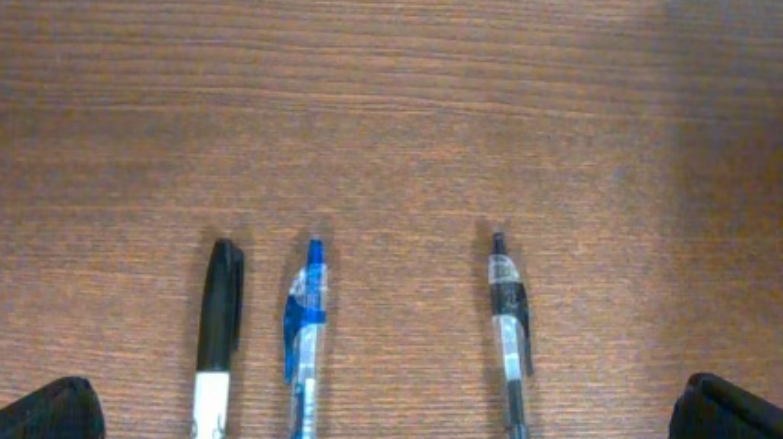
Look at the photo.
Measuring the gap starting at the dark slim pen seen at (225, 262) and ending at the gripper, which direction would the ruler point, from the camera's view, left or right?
right
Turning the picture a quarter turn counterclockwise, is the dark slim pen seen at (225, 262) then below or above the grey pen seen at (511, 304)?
below
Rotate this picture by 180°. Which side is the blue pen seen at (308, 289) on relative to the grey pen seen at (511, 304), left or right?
right
